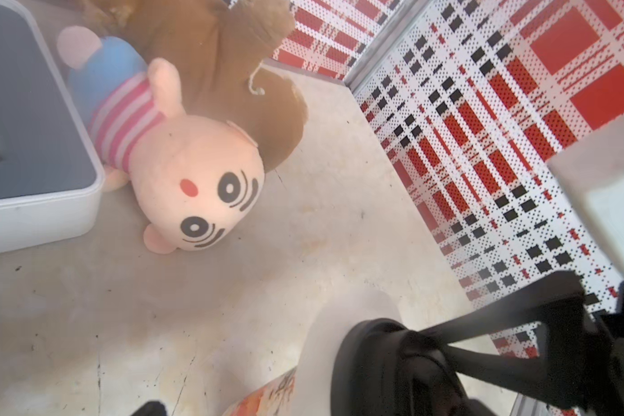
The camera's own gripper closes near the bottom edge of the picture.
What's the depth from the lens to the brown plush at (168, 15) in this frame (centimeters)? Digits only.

26.0

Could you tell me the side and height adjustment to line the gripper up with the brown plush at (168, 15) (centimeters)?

left by 12.2, up by 13.5

